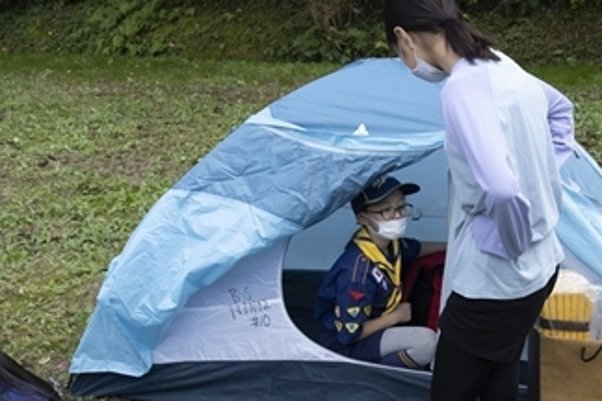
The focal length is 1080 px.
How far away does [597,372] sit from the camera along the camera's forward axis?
3.15m

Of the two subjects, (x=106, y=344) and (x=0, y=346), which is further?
(x=0, y=346)

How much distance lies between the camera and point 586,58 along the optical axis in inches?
473

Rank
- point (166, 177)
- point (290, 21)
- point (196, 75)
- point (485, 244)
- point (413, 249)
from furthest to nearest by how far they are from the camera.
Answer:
point (290, 21) > point (196, 75) > point (166, 177) > point (413, 249) > point (485, 244)

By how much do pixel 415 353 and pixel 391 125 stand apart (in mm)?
806

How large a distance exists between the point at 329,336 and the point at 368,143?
72cm

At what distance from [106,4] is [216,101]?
5785 millimetres

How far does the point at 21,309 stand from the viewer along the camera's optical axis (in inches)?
199

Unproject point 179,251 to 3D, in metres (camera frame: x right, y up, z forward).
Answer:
(-0.43, -0.18, 3.86)

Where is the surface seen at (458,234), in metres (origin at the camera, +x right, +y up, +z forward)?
(0.40, -0.09, 2.76)

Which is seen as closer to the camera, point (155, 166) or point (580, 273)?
point (580, 273)

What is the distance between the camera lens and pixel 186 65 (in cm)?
1233

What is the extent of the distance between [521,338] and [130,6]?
1243 cm

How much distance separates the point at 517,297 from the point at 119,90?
825cm

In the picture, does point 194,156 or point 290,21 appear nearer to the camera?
point 194,156

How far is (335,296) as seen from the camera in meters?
3.85

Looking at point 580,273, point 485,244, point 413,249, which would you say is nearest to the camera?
point 485,244

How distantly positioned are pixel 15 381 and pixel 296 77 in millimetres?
8672

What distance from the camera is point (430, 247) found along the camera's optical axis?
14.5 ft

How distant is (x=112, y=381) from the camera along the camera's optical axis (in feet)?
13.2

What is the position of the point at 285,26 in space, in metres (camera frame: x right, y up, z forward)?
(-0.19, 2.15, 13.49)

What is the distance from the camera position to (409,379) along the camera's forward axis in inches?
147

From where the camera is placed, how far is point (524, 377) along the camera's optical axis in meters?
3.78
